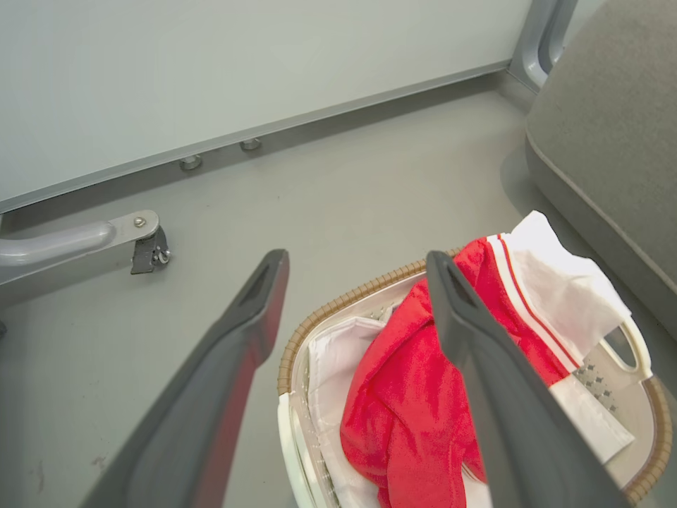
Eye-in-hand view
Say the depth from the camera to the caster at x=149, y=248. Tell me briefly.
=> The caster at x=149, y=248 is at a depth of 48.1 cm.
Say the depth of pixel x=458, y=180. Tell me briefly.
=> Pixel x=458, y=180 is at a depth of 60.2 cm.
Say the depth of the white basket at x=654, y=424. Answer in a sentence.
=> The white basket at x=654, y=424 is at a depth of 26.6 cm.
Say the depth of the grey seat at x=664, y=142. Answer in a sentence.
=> The grey seat at x=664, y=142 is at a depth of 31.8 cm.
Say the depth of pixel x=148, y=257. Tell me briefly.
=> Pixel x=148, y=257 is at a depth of 47.6 cm.
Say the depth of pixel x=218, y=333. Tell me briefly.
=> Pixel x=218, y=333 is at a depth of 7.7 cm.
